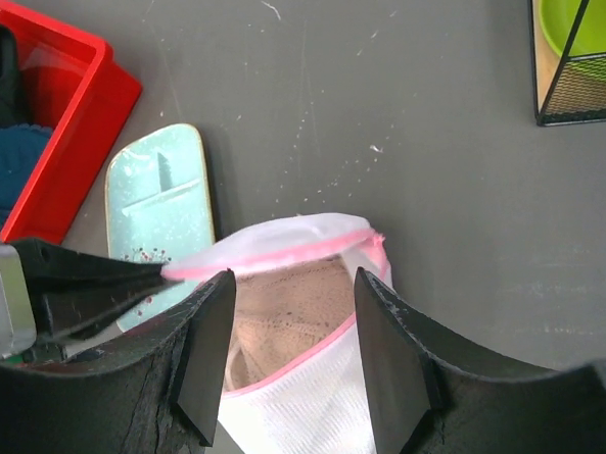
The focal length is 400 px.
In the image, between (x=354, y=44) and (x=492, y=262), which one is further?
(x=354, y=44)

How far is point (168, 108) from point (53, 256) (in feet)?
1.041

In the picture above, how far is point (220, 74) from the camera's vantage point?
46.4 centimetres

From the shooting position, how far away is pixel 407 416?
79 mm

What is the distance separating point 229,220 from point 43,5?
53.5cm

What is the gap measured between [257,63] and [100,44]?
0.172 meters

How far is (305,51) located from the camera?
0.425 m

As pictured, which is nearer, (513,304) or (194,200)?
(513,304)

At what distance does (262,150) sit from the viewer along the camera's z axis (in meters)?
0.422

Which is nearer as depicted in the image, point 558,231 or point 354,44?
point 558,231

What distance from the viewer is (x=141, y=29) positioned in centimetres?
53.4

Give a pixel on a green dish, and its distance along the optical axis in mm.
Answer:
(603, 24), 297 mm

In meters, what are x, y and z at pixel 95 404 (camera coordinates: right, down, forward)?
(-0.025, 0.021, 0.048)

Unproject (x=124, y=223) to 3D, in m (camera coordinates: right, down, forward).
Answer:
(-0.203, -0.004, 0.453)

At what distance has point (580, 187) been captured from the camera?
30.4cm

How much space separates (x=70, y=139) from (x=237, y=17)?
239mm

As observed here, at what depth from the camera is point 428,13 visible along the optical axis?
37.9 cm

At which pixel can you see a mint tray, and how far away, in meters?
(160, 210), 0.445 meters

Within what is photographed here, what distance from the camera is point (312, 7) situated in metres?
0.433
